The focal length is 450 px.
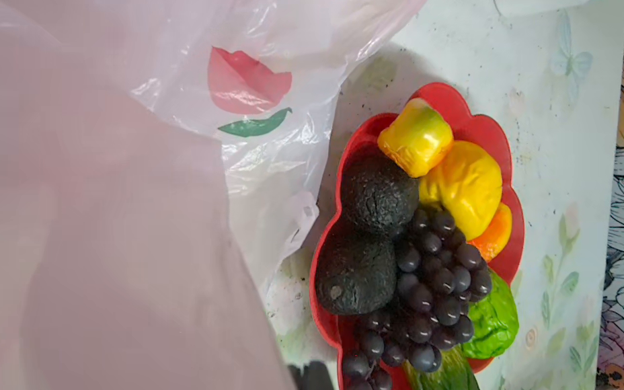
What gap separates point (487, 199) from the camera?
1.244 ft

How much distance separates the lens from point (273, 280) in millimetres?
326

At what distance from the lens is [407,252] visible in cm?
36.5

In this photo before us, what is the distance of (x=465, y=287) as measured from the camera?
1.178ft

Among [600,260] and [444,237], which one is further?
[600,260]

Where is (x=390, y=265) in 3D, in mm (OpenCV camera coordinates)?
(59, 48, 352)

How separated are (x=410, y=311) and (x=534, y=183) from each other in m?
0.282

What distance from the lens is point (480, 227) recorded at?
1.256 feet

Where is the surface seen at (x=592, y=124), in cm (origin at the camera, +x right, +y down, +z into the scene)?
(38.4, -9.3, 61.6)

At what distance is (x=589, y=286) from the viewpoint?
644 mm

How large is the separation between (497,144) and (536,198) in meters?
0.151

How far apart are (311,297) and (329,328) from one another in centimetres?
2.5

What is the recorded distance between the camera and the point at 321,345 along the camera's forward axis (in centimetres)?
36.5

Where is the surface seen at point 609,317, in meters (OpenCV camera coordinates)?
(0.479, 0.180, 0.761)

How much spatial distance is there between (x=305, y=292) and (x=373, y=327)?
59 millimetres

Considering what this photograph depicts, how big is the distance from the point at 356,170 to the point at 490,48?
23.3 centimetres

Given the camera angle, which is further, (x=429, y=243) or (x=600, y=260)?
(x=600, y=260)

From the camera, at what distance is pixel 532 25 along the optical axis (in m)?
0.513

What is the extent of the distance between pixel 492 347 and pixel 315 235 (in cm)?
18.9

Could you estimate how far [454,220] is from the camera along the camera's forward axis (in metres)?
0.377
